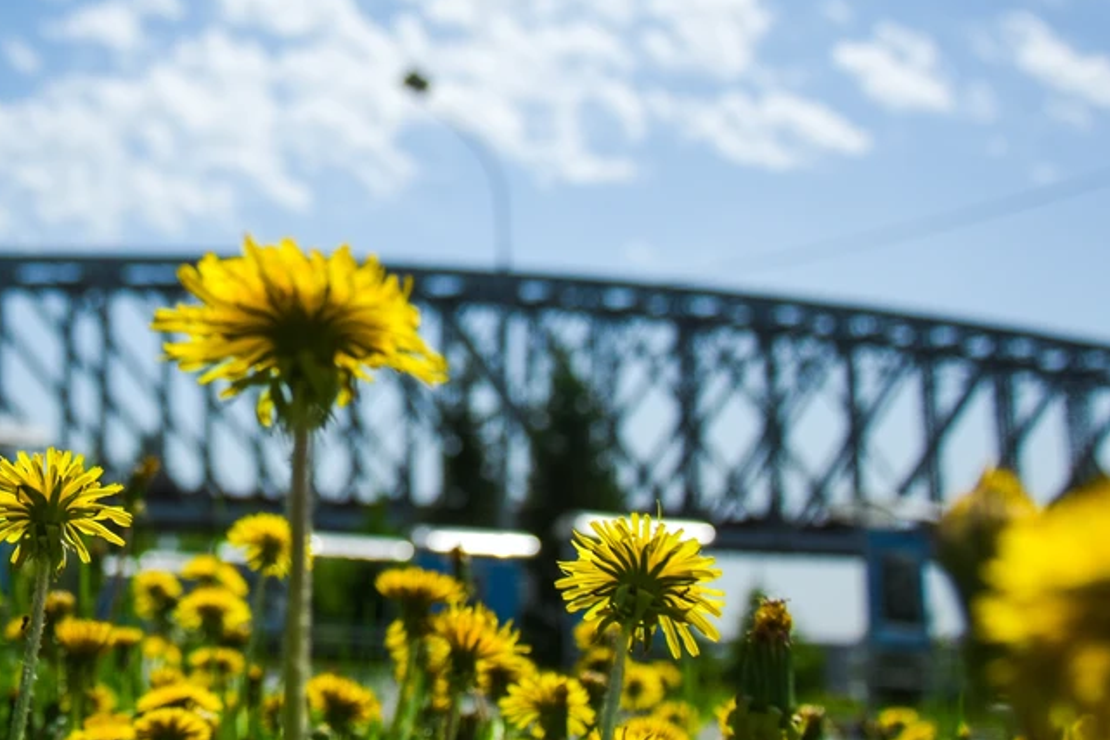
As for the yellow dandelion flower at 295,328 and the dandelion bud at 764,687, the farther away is the dandelion bud.
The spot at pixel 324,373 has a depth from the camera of 0.238 meters.
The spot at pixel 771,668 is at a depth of 0.346 meters.
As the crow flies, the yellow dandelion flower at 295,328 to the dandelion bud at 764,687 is 0.143 meters.
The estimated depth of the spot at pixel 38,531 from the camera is 0.289 meters.
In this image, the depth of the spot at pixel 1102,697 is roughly 0.196 meters.
